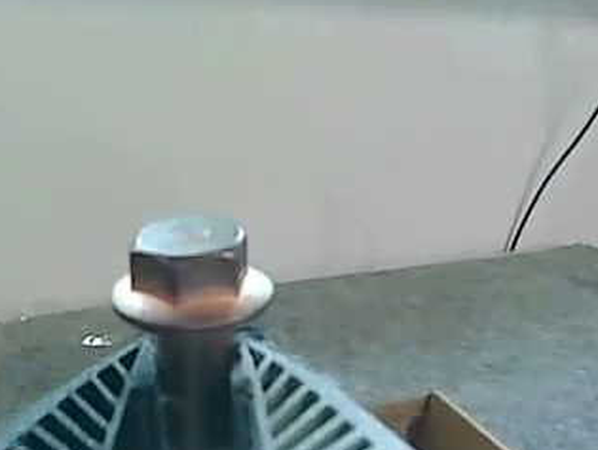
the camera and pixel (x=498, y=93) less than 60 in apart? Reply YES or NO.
YES
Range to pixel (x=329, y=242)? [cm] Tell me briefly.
The z-distance from the camera to pixel (x=329, y=242) is 65.4 cm.
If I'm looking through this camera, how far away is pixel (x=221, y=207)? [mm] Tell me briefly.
The distance from the camera to pixel (x=221, y=207) is 584 mm.
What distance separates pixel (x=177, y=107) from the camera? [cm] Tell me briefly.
From the viewpoint of this photo, pixel (x=177, y=107) is 53.1 cm away.
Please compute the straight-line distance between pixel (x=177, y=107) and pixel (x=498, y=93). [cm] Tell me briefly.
distance from pixel (x=177, y=107) to pixel (x=498, y=93) is roughly 27.9 cm
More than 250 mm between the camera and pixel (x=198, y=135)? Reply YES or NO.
YES
